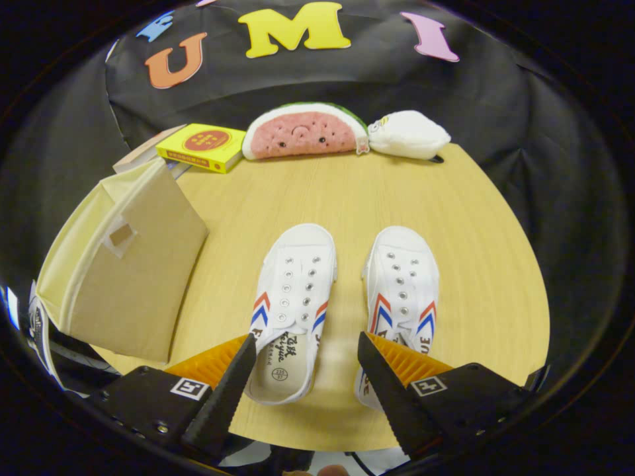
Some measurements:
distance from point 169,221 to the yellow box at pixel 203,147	0.361 m
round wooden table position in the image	477,225
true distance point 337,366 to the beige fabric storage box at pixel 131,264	0.241 m
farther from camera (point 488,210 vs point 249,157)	Point 249,157
